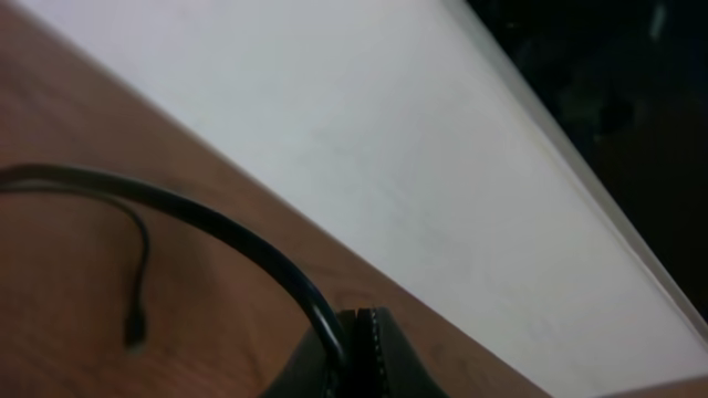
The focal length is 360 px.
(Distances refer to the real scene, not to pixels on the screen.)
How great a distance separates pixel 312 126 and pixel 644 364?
3.044ft

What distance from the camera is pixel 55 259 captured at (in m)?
0.329

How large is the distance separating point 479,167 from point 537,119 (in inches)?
3.93

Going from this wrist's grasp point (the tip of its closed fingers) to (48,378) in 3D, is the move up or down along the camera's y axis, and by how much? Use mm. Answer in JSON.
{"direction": "down", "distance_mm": 110}

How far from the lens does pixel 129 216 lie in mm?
399

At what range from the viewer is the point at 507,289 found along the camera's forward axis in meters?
0.696

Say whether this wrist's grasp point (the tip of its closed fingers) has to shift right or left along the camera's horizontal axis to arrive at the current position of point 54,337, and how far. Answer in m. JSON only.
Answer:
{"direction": "left", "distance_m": 0.255}

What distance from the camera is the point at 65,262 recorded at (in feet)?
1.093

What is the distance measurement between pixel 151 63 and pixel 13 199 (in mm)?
227

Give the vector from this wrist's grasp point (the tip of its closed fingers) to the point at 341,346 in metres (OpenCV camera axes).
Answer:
(-0.002, -0.003, -0.021)

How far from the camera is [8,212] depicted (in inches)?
12.67

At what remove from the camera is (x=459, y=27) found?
422mm

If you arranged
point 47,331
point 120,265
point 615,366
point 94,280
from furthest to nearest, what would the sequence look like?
point 615,366 → point 120,265 → point 94,280 → point 47,331

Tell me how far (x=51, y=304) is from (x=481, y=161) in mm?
522

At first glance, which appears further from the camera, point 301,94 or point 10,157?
point 301,94

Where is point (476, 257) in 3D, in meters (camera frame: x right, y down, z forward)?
(0.214, 0.104, 0.647)

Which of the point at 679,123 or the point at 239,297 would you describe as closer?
the point at 239,297

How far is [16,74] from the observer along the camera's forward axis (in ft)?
1.279

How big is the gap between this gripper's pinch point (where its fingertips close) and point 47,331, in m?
0.340

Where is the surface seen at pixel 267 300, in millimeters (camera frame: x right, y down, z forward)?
(-119, 132, 471)

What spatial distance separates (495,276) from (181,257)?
53.8 cm

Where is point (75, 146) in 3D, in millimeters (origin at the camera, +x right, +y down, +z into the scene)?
(-313, -59, 394)

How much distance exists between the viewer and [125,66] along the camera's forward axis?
467 millimetres

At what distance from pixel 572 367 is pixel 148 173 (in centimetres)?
97.4

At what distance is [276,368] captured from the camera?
43.0cm

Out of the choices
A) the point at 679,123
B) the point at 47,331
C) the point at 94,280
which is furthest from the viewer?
the point at 679,123
